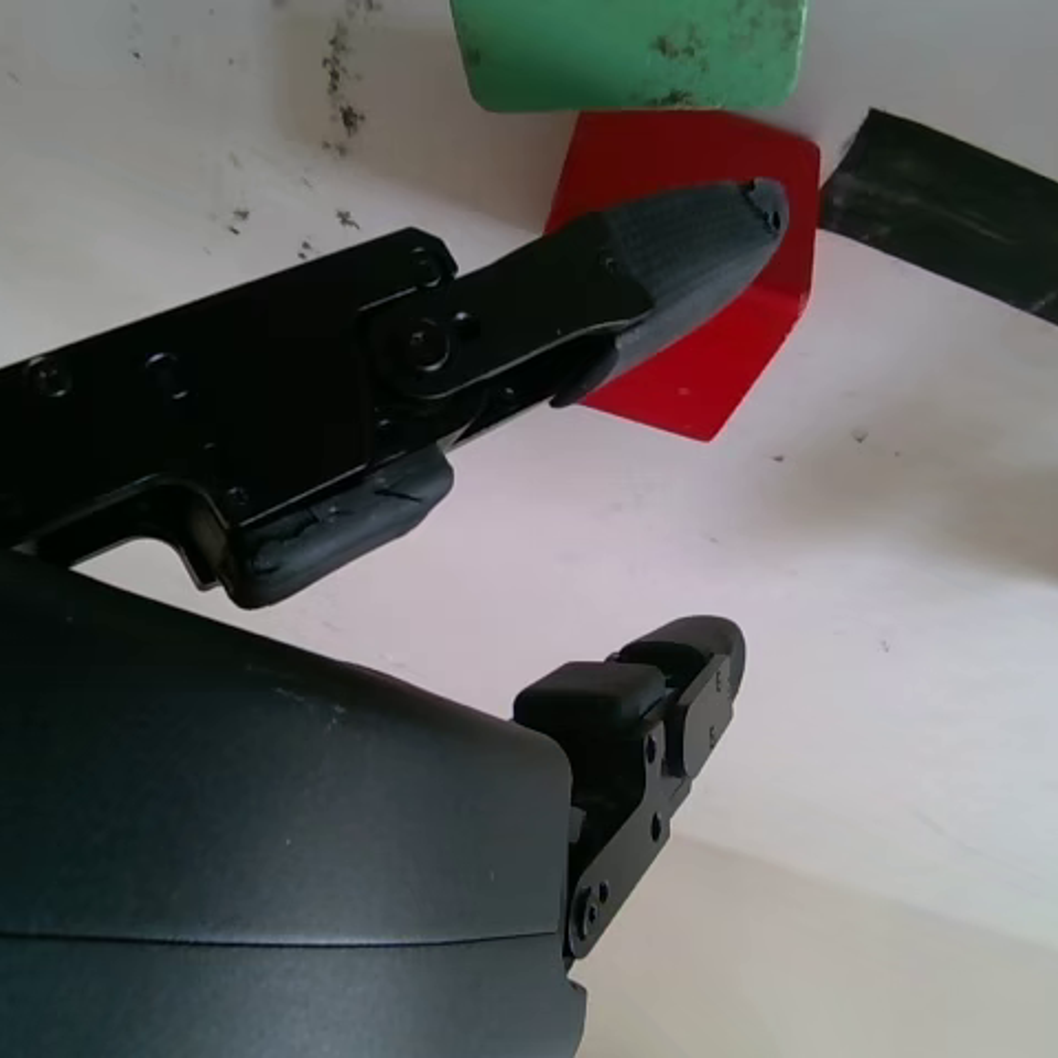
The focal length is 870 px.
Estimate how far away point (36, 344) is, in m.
0.305
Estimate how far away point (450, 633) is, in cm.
44.7
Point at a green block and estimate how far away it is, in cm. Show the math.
Pixel: (536, 54)
Opposite edges: (463, 56), (799, 56)
Apparent span = 799 - 463 = 336 px
Actual span ≈ 4.7 cm
Distance = focal length * actual span / apparent span = 870 * 4.7 / 336 = 12.2 cm
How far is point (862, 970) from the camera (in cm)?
73.6
